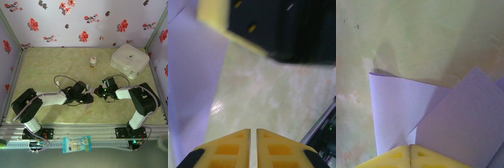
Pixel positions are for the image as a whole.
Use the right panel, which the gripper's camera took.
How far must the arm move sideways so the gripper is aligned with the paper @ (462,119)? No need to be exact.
2cm right
